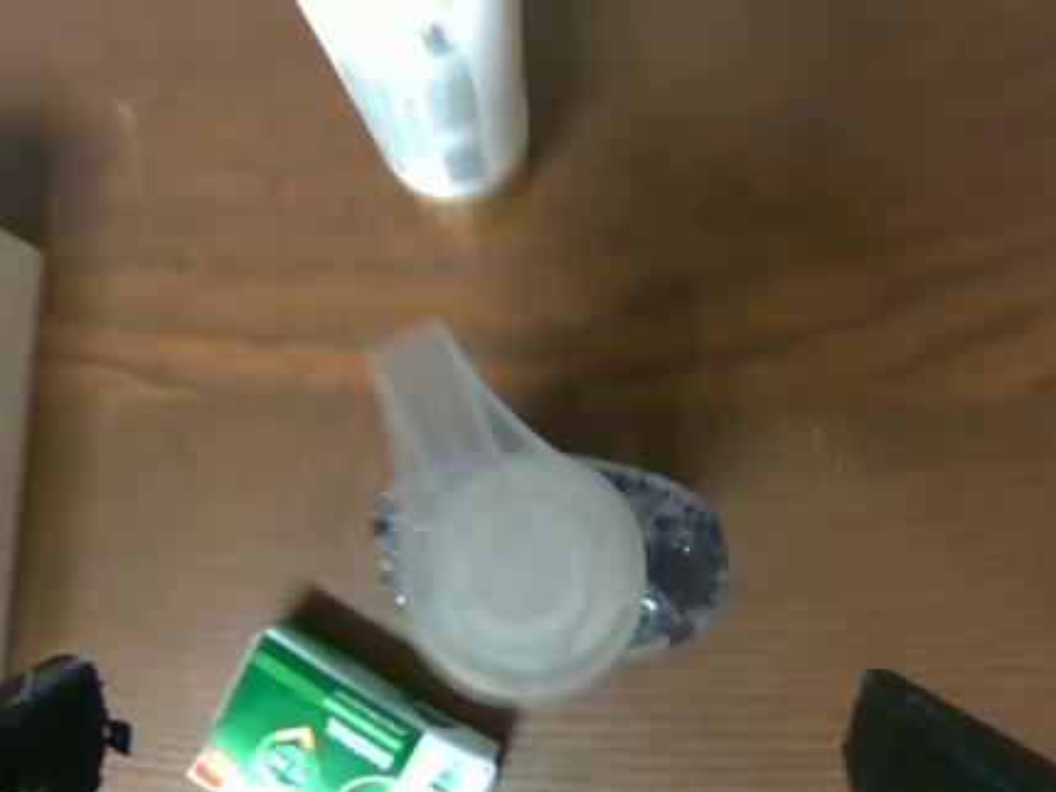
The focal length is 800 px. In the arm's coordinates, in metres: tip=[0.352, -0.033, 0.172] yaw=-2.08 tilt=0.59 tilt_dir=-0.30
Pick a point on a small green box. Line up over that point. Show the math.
Small green box: pixel (333, 758)
Going straight down, the gripper lands at: (481, 705)
Offset right in the image ≈ -0.063 m
Offset up in the image ≈ -0.041 m
Image right, in the arm's axes = (cos(yaw), sin(yaw)) = (cos(-2.08), sin(-2.08)) = (-0.487, -0.873)
Image up, in the arm's axes = (-sin(yaw), cos(yaw)) = (0.873, -0.487)
Move = offset right × image right + offset up × image up = -0.063 × (-0.487, -0.873) + (-0.041) × (0.873, -0.487) = (-0.005, 0.075) m
Target = tip + move = (0.352, -0.033) + (-0.005, 0.075) = (0.347, 0.042) m
Distance to move = √((-0.005)² + 0.075²) = 0.075 m
Lined up already (within 0.02 m)? 0.075 ≥ 0.02, so no
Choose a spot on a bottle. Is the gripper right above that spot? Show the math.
Bottle: pixel (427, 52)
Going straight down, the gripper lands at: (481, 705)
Offset right in the image ≈ -0.022 m
Offset up in the image ≈ 0.141 m
Image right, in the arm's axes = (cos(yaw), sin(yaw)) = (cos(-2.08), sin(-2.08)) = (-0.487, -0.873)
Image up, in the arm's axes = (-sin(yaw), cos(yaw)) = (0.873, -0.487)
Move = offset right × image right + offset up × image up = -0.022 × (-0.487, -0.873) + 0.141 × (0.873, -0.487) = (0.134, -0.049) m
Target = tip + move = (0.352, -0.033) + (0.134, -0.049) = (0.486, -0.082) m
Distance to move = √(0.134² + (-0.049)²) = 0.143 m
Lined up (within 0.02 m)? 0.143 ≥ 0.02, so no
